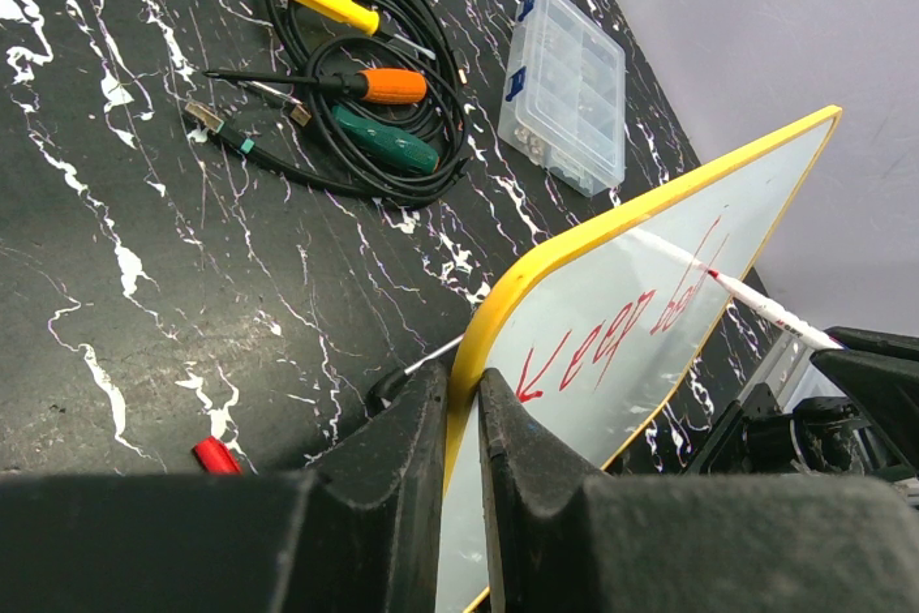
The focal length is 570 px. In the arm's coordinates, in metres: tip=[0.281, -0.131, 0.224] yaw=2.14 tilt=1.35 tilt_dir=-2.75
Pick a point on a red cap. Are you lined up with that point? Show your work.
Red cap: at (209, 446)
Where the gripper would land if lowered straight down: (460, 372)
Gap right in the picture ≈ -0.011 m
Gap up in the picture ≈ 0.006 m, ignoring height (the point only appears below the landing spot because of the viewpoint)
Picture right, in the arm's axes = (cos(yaw), sin(yaw)) = (cos(2.14), sin(2.14)) = (-0.539, 0.842)
Picture up, in the arm's axes = (-sin(yaw), cos(yaw)) = (-0.842, -0.539)
Move = gap right · picture right + gap up · picture up = -0.011 · (-0.539, 0.842) + 0.006 · (-0.842, -0.539) = (0.001, -0.012) m
Target = tip + move = (0.281, -0.131) + (0.001, -0.012) = (0.282, -0.143) m
Length of the move = √(0.001² + (-0.012)²) = 0.012 m
Lined up (within 0.02 m)? 0.012 < 0.02, so yes
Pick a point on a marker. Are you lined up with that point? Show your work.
Marker: at (769, 309)
Where the gripper would land if lowered straight down: (460, 372)
Gap right in the picture ≈ 0.209 m
Gap up in the picture ≈ 0.075 m
Picture right, in the arm's axes = (cos(yaw), sin(yaw)) = (cos(2.14), sin(2.14)) = (-0.539, 0.842)
Picture up, in the arm's axes = (-sin(yaw), cos(yaw)) = (-0.842, -0.539)
Move = gap right · picture right + gap up · picture up = 0.209 · (-0.539, 0.842) + 0.075 · (-0.842, -0.539) = (-0.176, 0.136) m
Target = tip + move = (0.281, -0.131) + (-0.176, 0.136) = (0.105, 0.005) m
Length of the move = √((-0.176)² + 0.136²) = 0.222 m
Lined up (within 0.02 m)? 0.222 ≥ 0.02, so no
